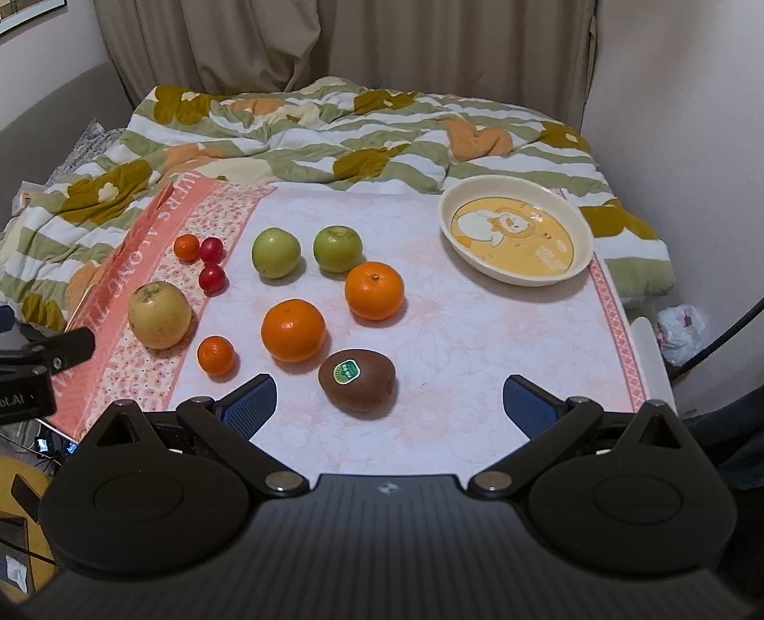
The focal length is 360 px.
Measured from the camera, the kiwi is 26.6 centimeters away.
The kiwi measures 6.1 centimeters across.
